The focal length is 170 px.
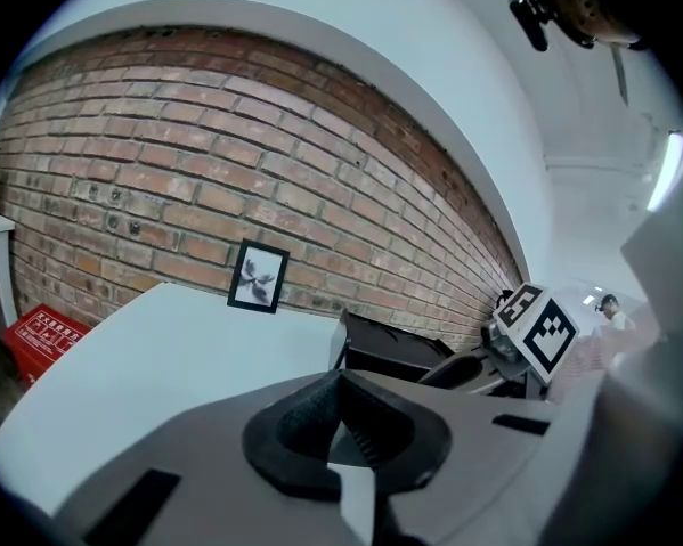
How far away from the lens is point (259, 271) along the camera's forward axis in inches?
14.31

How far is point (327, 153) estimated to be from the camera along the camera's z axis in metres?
0.392

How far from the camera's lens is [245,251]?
347mm

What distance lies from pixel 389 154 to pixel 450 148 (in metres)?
0.253

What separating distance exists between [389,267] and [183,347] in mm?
543

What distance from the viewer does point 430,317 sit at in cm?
71.3

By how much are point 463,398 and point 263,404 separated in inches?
3.66

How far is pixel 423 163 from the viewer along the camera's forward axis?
20.38 inches

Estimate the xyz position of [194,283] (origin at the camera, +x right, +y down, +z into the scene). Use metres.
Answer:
(-0.344, 0.021, 0.327)

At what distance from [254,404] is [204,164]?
1.508 ft

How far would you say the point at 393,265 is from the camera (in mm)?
554

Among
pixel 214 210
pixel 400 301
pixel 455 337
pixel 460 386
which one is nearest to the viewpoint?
pixel 460 386

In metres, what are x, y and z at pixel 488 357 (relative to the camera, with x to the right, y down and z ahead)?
(0.175, 0.097, 0.154)

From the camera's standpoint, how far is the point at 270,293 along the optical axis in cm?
37.6

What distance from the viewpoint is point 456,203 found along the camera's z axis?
0.630m

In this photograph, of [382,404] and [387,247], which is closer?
[382,404]

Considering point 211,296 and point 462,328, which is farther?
point 462,328

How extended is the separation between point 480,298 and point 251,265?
1238 mm

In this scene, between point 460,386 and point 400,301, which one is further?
point 400,301

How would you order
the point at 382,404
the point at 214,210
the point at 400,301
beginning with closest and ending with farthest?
1. the point at 382,404
2. the point at 214,210
3. the point at 400,301

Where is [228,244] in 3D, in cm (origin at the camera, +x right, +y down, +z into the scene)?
(-25.7, -6.8, 34.8)

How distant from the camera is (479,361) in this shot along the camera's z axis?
0.523ft

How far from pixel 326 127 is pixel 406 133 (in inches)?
10.99
